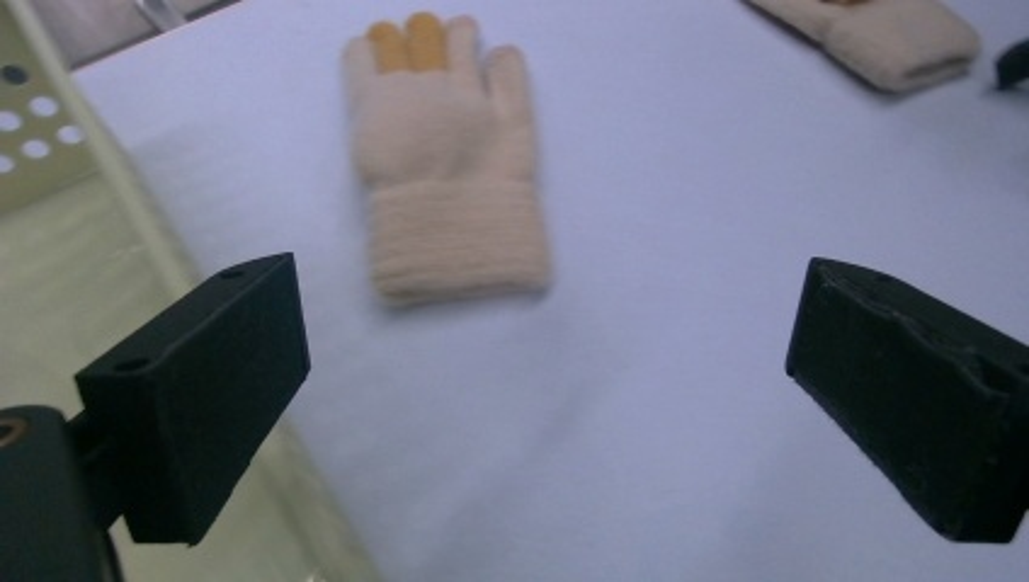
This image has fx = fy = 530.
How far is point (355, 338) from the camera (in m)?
0.214
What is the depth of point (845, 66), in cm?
30.5
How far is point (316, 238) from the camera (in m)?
0.239
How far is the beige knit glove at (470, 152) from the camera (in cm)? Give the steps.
Physical span ≈ 8.4 cm
Endpoints: (357, 165), (533, 145)
Span in pixels = √((533 - 357)² + (165 - 145)²) = 177 px
Distance = focal length × physical span / span in pixels = 530 × 8.4 / 177 = 25.2 cm
